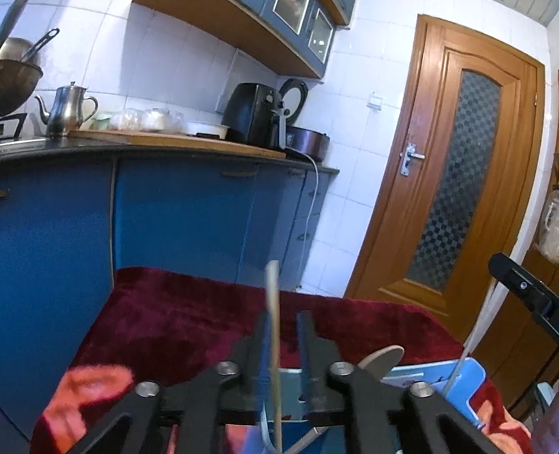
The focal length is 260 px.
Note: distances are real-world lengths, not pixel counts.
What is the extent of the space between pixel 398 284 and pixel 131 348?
4.651 feet

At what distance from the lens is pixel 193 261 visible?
65.9cm

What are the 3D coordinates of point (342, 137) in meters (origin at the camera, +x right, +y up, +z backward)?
(0.352, 0.514, -1.400)

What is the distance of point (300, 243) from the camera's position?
1362mm

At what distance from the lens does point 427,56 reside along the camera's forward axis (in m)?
1.06

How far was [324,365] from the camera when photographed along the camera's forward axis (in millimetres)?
80

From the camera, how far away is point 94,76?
59.7 centimetres

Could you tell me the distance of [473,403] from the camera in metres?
0.22

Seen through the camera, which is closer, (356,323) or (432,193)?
(356,323)

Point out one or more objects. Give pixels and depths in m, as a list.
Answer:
- dark red cloth (174, 320): 0.294 m
- wooden spoon (382, 360): 0.124 m
- wooden chopstick (272, 320): 0.108 m

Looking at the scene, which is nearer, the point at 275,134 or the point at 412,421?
the point at 412,421

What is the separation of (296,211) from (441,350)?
89.9 cm

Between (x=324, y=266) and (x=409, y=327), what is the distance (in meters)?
1.19

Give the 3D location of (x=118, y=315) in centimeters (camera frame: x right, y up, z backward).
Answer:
(-20.0, -10.5, -26.4)

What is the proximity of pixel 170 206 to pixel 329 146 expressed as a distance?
3.719 feet

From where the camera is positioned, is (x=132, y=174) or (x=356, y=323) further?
(x=132, y=174)

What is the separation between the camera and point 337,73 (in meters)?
1.34

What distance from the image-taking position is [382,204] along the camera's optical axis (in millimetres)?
1339
